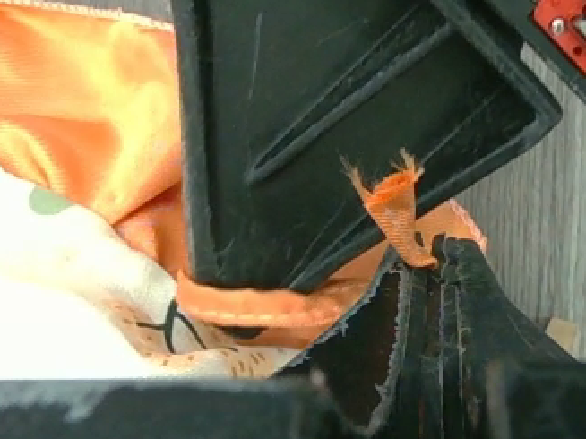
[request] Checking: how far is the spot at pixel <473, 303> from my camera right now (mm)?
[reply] 104 millimeters
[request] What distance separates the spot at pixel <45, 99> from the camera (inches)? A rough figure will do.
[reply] 8 inches
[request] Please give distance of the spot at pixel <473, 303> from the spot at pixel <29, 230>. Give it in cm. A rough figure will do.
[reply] 10 centimeters
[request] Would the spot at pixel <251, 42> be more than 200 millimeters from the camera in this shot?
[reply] no
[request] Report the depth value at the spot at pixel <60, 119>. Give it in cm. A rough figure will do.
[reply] 20 centimeters
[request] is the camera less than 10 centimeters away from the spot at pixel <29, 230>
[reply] no
